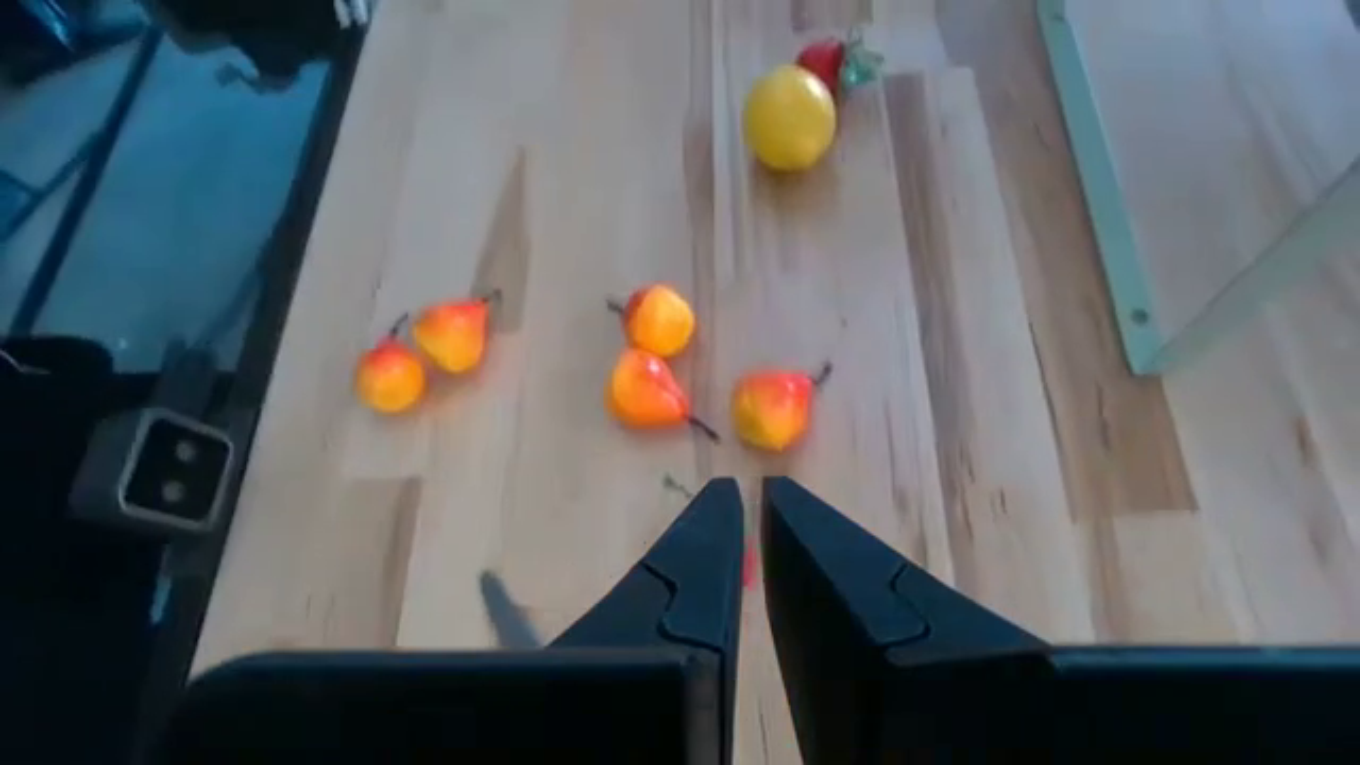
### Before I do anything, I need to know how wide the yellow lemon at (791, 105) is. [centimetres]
approximately 4.2cm

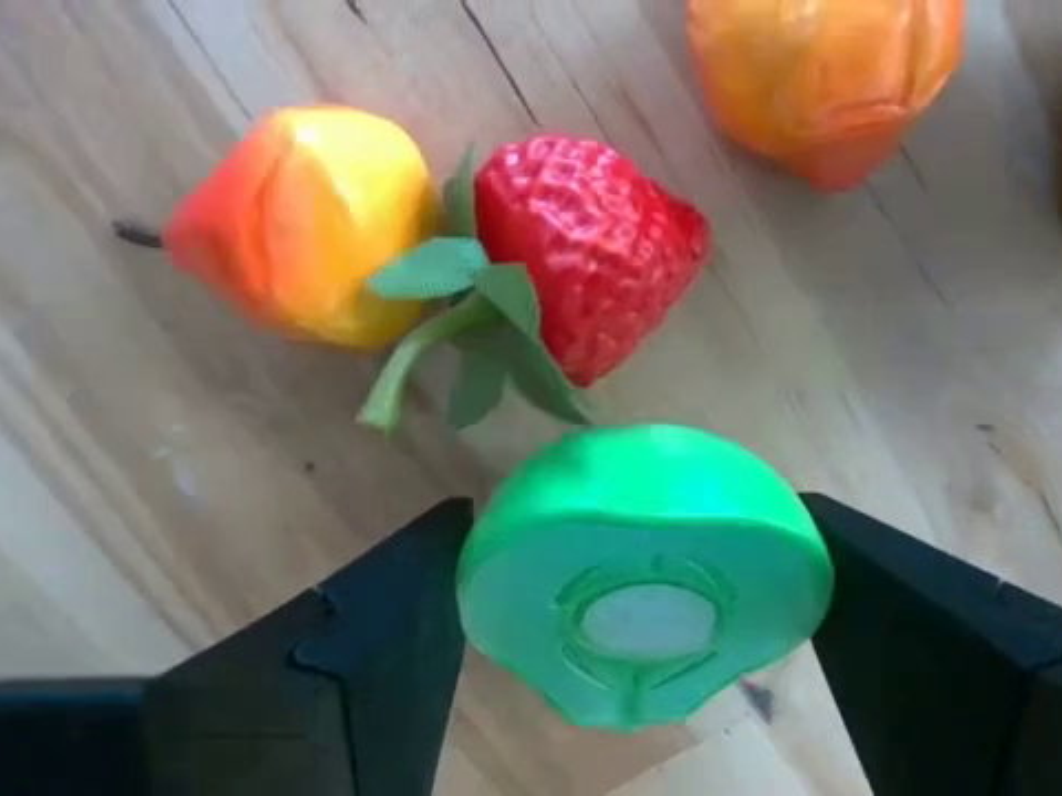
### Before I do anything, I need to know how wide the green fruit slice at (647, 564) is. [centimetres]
approximately 4.4cm

